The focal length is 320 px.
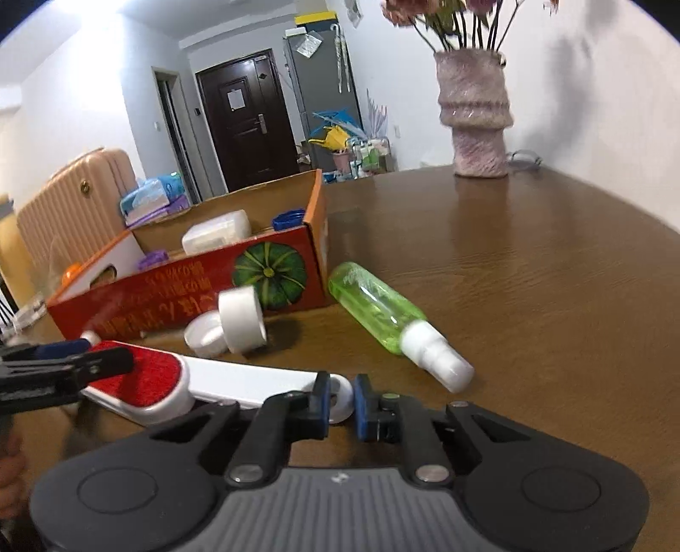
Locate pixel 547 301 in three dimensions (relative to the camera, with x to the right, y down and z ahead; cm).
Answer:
(15.7, -0.4, 20.5)

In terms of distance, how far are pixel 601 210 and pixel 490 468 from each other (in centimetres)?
46.2

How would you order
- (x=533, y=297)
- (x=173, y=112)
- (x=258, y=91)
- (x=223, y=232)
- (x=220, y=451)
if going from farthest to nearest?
(x=258, y=91) > (x=173, y=112) > (x=223, y=232) > (x=533, y=297) > (x=220, y=451)

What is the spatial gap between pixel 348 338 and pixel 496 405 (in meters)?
0.110

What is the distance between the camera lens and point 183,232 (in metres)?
0.437

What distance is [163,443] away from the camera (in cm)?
6.1

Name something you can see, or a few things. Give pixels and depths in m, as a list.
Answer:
- white lid [204, 335]: 0.229 m
- white handle [255, 382]: 0.154 m
- green spray bottle [382, 310]: 0.196 m

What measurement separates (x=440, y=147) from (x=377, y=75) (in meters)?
1.007

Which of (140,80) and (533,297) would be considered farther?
(140,80)

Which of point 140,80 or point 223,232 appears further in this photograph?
point 140,80

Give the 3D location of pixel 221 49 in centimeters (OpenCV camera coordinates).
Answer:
(-174.6, -374.4, 318.2)

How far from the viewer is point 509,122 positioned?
0.423 metres

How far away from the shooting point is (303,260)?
0.229 metres

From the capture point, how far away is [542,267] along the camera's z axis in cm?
24.1

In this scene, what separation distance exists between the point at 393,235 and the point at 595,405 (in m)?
0.269

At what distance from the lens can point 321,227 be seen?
27.5 cm

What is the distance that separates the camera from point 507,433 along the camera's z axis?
0.071 m

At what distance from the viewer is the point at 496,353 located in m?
0.179
